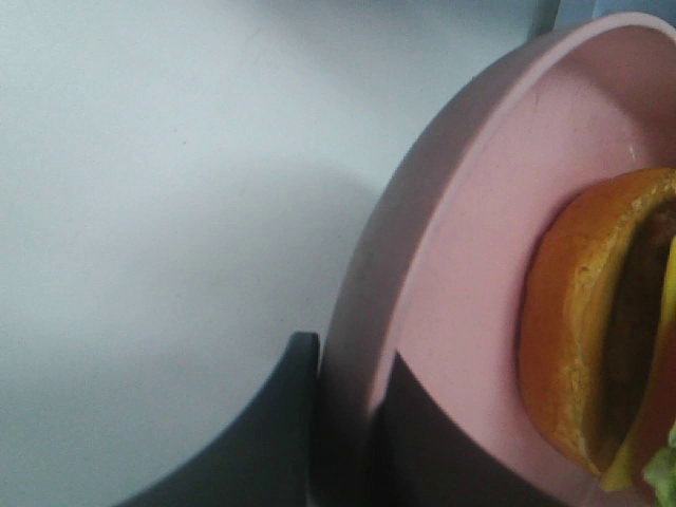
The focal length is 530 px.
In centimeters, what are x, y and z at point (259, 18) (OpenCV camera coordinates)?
(-3.7, -10.2, 25.1)

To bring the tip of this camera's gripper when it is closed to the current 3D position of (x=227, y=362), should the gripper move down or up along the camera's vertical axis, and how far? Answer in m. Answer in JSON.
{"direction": "down", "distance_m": 0.029}

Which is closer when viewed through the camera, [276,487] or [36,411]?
[276,487]

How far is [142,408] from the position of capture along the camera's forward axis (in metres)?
0.22

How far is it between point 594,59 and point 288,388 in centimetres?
11.4

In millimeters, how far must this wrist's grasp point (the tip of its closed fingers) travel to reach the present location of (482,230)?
56

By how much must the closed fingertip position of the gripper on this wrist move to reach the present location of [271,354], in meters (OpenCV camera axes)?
(-0.034, 0.029, 0.145)

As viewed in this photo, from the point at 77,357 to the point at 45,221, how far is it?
53 mm

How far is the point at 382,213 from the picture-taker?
100 millimetres

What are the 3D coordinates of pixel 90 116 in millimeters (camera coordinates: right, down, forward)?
(-95, -45, 204)

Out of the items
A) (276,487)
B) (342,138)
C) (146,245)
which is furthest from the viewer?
(342,138)

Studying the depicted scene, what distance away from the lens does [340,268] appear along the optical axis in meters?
0.29

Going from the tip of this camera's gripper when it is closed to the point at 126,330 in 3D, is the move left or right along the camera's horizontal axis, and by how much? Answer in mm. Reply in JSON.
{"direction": "left", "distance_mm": 86}

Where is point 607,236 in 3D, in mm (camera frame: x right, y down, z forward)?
(73, 0, 145)

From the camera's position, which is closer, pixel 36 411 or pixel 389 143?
pixel 36 411

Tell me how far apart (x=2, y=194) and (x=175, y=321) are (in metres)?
0.08

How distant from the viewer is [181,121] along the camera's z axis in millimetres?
228

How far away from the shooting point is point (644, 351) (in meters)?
0.14

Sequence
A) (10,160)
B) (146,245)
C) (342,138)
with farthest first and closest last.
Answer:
(342,138)
(146,245)
(10,160)

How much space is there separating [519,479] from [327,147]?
227 millimetres

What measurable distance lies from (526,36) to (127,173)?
0.32 meters

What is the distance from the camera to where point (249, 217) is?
0.819 feet

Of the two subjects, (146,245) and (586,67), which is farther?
(146,245)

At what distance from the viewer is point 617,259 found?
14.5 cm

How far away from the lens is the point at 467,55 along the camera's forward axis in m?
0.35

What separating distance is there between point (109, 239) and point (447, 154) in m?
0.16

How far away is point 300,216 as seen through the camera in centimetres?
27.0
